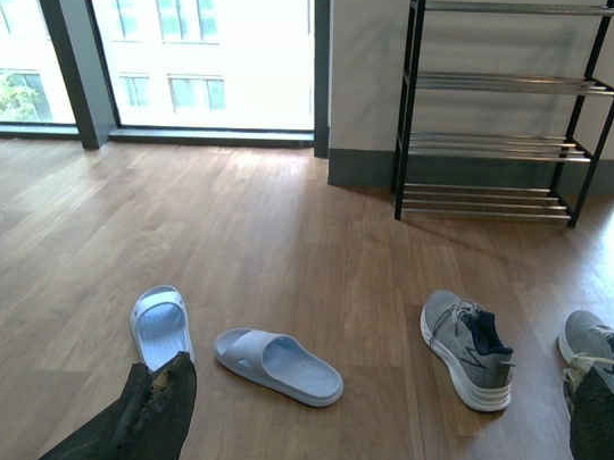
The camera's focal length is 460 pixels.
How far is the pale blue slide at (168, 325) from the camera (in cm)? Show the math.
True size ≈ 9.5 cm
Edge pixels: (133, 335), (188, 320)
Size in the image = √((188 - 133)² + (335 - 320)²) = 57 px
Depth = focal length · true size / size in the image = 460 · 9.5 / 57 = 76.7 cm
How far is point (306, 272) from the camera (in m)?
1.003
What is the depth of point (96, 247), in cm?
108.8
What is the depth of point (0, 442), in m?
0.635
